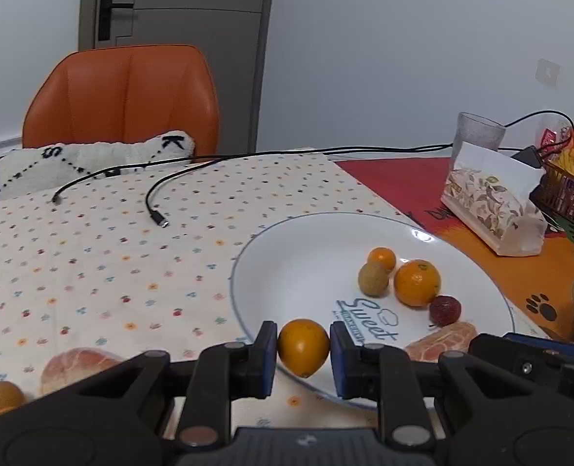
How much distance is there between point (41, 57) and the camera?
1138 mm

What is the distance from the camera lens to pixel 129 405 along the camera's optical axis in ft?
0.216

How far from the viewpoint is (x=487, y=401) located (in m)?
0.063

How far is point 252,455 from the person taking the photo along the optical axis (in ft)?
0.177

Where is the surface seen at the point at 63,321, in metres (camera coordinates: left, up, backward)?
(0.169, -0.064, -0.230)

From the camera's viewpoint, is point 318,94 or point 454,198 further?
point 318,94

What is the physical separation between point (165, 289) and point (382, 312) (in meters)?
0.171

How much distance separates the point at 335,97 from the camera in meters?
1.254

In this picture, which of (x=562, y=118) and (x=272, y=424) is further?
(x=562, y=118)

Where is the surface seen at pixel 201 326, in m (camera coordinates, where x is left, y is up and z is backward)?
(0.061, -0.066, -0.247)

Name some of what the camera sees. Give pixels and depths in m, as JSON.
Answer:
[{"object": "plate", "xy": [271, 259], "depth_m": 0.280}, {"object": "longan", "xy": [373, 278], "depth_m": 0.278}, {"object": "small orange", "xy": [302, 346], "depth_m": 0.142}, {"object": "cloth", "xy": [65, 259], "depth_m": 0.291}, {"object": "strawberry", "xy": [445, 310], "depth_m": 0.249}, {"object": "peeled pomelo", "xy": [75, 364], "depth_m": 0.181}]

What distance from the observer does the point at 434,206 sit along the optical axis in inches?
18.60

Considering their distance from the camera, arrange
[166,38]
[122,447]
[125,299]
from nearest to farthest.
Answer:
1. [122,447]
2. [125,299]
3. [166,38]

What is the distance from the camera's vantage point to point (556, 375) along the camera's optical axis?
0.105 m

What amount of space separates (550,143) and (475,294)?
1.711ft

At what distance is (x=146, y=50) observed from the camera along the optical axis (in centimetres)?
74.9

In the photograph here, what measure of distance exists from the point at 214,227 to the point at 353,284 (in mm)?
152

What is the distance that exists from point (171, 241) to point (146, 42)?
141.5cm
